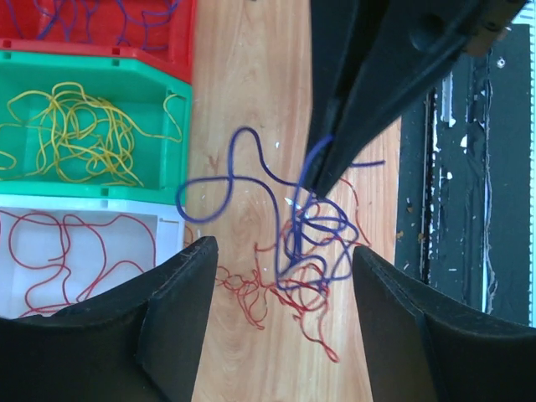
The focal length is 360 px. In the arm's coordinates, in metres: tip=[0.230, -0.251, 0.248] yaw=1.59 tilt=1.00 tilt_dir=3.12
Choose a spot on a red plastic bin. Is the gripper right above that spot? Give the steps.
Red plastic bin: pixel (63, 27)
Going straight down, the gripper lands at: (274, 250)
Error right in the picture: about -0.228 m
Error up in the picture: about 0.230 m
Picture right, in the arm's axes = (cos(yaw), sin(yaw)) = (cos(1.59), sin(1.59)) = (-0.019, 1.000)
Picture up, in the arm's axes = (-sin(yaw), cos(yaw)) = (-1.000, -0.019)
Move = error right * picture right + error up * picture up = -0.228 * (-0.019, 1.000) + 0.230 * (-1.000, -0.019) = (-0.226, -0.232) m
New position = tip + move = (0.230, -0.251) + (-0.226, -0.232) = (0.004, -0.483) m
Distance to move = sqrt((-0.226)^2 + (-0.232)^2) = 0.324 m
Lined up (within 0.02 m)? 0.324 >= 0.02, so no
